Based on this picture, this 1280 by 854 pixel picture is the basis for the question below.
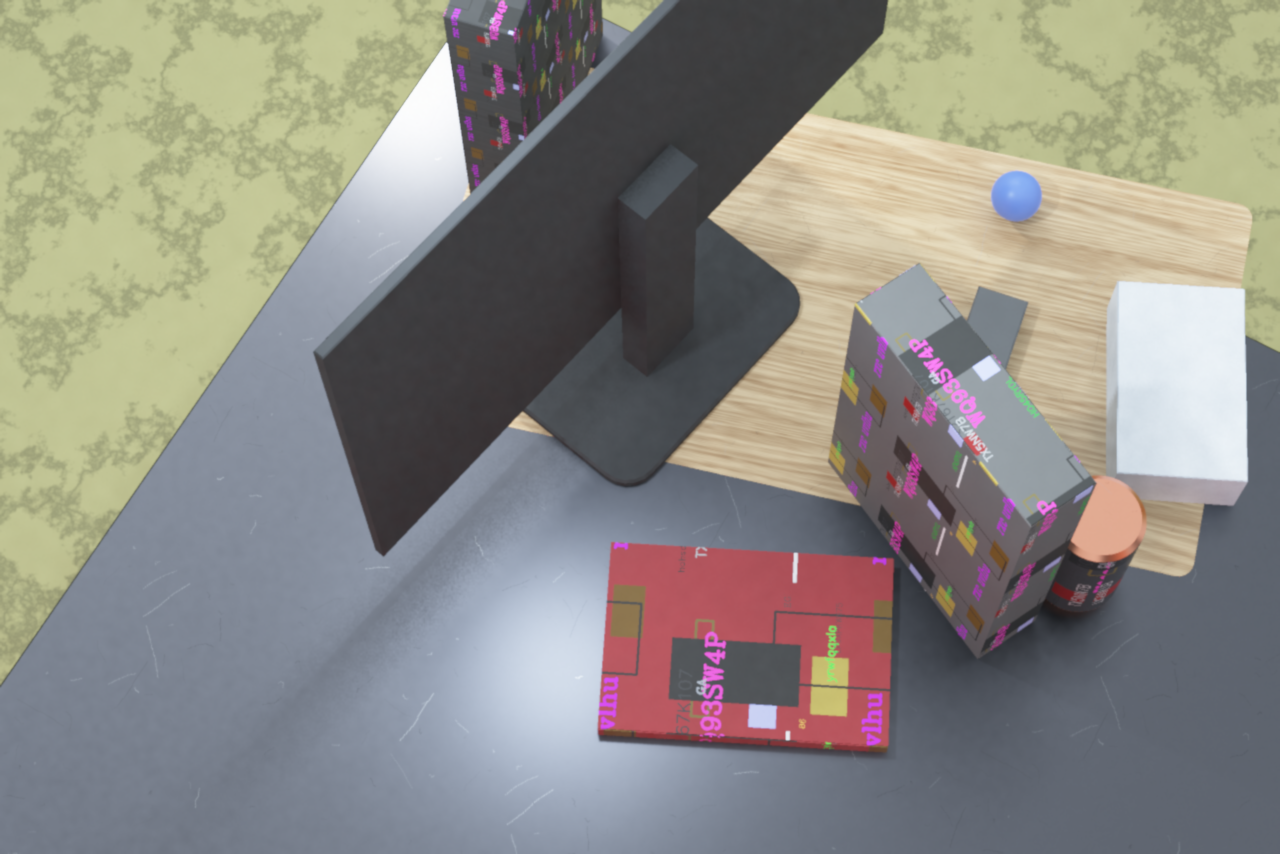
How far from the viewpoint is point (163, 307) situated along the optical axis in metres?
2.757

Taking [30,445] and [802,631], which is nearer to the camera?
[802,631]

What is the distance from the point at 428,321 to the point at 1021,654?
56.6cm

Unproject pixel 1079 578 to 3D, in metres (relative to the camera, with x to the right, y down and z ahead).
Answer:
(0.318, 0.110, 1.817)

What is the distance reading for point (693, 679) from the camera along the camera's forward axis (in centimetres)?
185.6

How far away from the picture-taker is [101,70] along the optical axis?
287.0 cm

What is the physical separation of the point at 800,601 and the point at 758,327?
0.750ft

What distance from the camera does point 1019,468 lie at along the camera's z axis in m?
1.621

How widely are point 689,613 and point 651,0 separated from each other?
3.949ft

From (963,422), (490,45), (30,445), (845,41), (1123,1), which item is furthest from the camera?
(1123,1)

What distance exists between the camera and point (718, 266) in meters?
1.989

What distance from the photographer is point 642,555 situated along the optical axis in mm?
1893

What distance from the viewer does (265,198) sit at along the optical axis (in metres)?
2.807

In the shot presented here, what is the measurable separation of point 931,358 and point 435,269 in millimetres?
342

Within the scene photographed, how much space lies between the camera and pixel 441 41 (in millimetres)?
2882

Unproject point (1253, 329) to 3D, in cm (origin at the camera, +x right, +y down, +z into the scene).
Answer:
(66.8, -10.6, 273.8)

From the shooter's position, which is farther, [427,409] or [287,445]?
[287,445]
